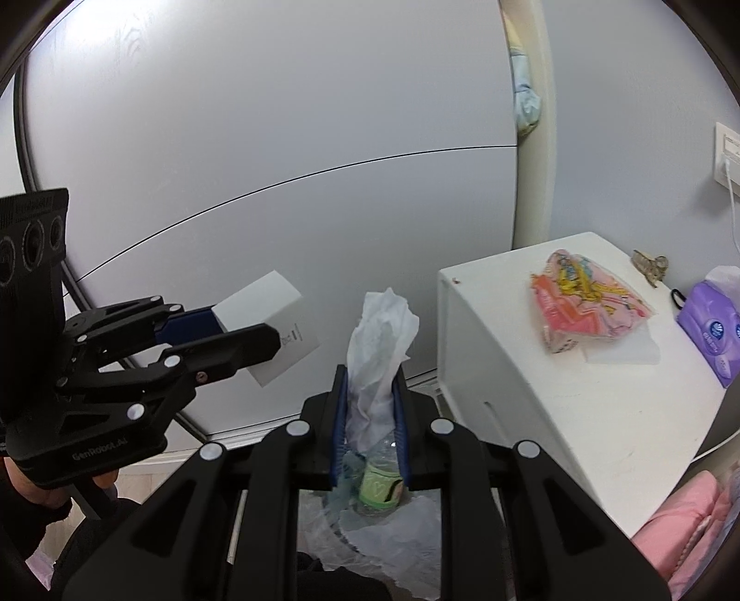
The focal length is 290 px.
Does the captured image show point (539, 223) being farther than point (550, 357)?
Yes

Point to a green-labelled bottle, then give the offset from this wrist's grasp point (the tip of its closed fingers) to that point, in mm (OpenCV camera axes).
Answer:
[379, 490], offset (17, 232, 236)

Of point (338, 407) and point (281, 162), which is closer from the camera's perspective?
point (338, 407)

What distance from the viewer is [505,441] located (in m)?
0.30

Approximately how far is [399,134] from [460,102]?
125mm

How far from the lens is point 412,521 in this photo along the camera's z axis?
302 mm

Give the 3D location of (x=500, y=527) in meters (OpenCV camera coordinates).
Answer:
(0.027, 0.044, 0.040)

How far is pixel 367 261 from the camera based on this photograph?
48.2 cm

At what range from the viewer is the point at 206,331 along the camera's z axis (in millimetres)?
136

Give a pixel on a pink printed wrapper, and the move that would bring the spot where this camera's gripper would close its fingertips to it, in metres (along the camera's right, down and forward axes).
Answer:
[587,300], offset (0.216, -0.046, 0.090)

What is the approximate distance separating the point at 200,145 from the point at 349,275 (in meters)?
0.33

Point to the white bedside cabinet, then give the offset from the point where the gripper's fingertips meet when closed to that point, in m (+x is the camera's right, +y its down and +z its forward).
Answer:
[578, 407], offset (0.178, 0.046, 0.054)

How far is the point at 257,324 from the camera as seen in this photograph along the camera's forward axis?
0.12 metres

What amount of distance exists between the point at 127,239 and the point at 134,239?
16 millimetres

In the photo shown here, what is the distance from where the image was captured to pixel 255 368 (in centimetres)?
12.8

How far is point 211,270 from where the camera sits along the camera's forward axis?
0.41 m

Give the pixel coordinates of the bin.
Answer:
(397, 522)

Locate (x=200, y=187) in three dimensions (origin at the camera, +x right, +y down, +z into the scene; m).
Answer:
(-0.239, -0.178, 0.331)

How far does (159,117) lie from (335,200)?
1.010 ft

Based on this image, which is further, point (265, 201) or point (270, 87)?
point (265, 201)

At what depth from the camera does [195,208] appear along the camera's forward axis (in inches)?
13.65

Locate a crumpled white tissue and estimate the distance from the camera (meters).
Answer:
(381, 351), 0.111 meters
